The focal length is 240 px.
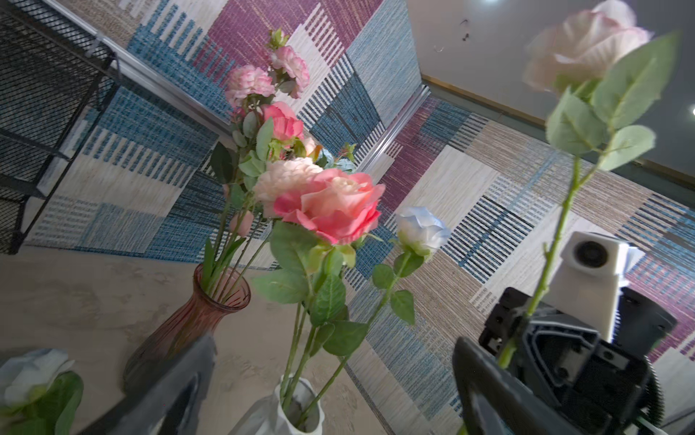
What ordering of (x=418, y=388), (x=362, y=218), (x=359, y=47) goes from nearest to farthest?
(x=362, y=218)
(x=359, y=47)
(x=418, y=388)

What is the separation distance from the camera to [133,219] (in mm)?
580

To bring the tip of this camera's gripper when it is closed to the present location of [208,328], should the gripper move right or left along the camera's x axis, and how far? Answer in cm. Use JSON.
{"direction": "left", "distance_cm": 19.9}

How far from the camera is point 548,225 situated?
688mm

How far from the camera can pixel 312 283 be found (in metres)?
0.219

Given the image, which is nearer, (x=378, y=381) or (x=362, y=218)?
(x=362, y=218)

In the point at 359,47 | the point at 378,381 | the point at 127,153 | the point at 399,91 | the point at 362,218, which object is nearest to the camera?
the point at 362,218

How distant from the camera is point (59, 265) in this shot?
0.464 meters

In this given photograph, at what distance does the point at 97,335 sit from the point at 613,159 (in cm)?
70.1

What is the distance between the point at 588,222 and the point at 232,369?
960 mm

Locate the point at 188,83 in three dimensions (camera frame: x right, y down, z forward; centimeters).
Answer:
(-29.7, -24.2, 49.6)

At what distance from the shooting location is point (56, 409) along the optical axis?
1.001ft

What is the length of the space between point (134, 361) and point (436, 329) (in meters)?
0.759

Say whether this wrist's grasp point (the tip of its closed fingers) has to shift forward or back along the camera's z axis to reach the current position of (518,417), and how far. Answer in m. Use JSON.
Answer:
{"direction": "back", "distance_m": 0.026}

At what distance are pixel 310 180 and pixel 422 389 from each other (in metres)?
0.829

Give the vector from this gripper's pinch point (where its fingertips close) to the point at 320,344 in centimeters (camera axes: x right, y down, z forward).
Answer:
(-1.2, 7.3, 14.6)

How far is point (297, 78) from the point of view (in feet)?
1.326

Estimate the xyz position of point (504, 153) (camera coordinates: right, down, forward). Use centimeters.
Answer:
(55.3, -17.2, 78.5)

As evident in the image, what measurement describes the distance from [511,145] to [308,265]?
2.807 ft

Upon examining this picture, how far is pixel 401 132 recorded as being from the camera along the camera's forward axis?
1001 mm

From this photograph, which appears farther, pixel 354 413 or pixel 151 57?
pixel 354 413

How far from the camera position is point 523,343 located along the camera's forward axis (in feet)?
0.572

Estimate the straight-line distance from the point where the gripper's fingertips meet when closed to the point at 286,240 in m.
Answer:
0.114

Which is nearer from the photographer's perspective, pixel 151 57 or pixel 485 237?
pixel 151 57

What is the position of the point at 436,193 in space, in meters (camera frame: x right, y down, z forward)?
(0.365, -0.057, 0.869)

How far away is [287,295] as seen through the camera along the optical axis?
0.733 ft

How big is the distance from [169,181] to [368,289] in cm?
70.4
